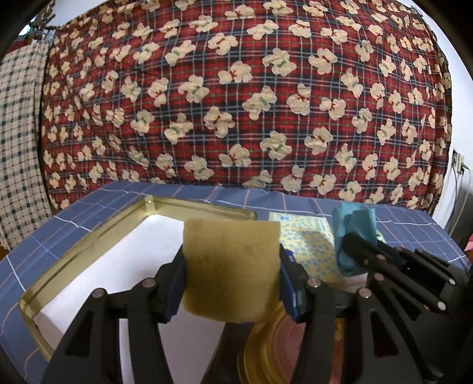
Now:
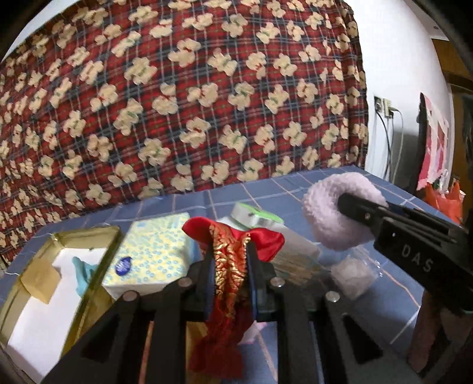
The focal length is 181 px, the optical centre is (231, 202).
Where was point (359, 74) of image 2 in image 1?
[447, 127]
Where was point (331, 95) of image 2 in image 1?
[424, 141]
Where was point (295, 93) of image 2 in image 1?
[400, 131]
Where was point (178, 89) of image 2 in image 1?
[312, 93]
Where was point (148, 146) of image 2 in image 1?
[273, 138]
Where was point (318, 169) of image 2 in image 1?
[400, 206]
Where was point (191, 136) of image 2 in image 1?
[314, 143]
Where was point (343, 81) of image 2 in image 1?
[434, 130]
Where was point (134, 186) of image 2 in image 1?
[244, 172]
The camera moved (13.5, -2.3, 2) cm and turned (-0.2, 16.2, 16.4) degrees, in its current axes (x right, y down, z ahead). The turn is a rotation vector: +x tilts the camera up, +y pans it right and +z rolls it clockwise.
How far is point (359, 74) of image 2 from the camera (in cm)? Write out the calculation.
Same point in image 1: (447, 127)
Lens distortion: too large to triangulate
Depth by eye ≈ 39.6 cm
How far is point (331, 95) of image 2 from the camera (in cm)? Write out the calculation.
Same point in image 1: (424, 141)
Lens distortion: too large to triangulate
Depth by eye ≈ 45.0 cm
